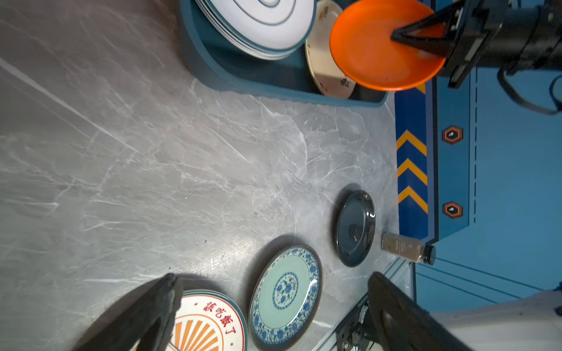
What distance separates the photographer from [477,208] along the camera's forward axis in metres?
0.51

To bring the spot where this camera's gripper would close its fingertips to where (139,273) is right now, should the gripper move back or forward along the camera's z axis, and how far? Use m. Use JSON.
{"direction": "forward", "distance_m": 0.104}

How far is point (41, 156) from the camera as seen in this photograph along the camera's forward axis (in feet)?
0.51

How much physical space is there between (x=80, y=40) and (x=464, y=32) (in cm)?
37.9

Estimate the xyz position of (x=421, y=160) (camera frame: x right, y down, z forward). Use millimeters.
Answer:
(442, -33, 589)

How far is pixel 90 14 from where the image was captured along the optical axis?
170 millimetres

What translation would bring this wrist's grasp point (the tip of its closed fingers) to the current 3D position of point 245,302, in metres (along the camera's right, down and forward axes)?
(-0.039, 0.120, 0.182)

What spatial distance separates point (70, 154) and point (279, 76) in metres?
0.25

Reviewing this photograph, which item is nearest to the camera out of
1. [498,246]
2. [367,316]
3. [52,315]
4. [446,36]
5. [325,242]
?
[52,315]

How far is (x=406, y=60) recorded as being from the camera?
0.887 ft

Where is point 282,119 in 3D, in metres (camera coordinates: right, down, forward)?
(0.013, -0.076, 0.303)

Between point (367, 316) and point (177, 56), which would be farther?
point (367, 316)

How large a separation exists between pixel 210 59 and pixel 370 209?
43.0cm

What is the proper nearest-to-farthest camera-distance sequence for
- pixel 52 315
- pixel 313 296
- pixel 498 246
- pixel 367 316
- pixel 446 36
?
pixel 52 315 < pixel 446 36 < pixel 313 296 < pixel 367 316 < pixel 498 246

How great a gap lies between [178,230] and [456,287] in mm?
781

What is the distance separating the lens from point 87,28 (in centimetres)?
16.9

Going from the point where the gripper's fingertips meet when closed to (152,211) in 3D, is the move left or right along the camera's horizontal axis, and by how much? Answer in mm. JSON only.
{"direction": "left", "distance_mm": 125}

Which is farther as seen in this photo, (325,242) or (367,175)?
(367,175)

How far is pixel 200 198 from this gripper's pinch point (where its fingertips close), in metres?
0.16

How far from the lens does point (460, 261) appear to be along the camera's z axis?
562mm

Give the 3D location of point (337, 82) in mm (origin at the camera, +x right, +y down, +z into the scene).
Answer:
(118, -158, 369)

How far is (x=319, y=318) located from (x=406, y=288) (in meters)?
0.45

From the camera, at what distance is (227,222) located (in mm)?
254

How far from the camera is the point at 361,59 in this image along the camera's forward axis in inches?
11.24

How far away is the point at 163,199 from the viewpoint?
0.685 feet

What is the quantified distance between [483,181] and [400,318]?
641 millimetres

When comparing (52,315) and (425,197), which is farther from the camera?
(425,197)
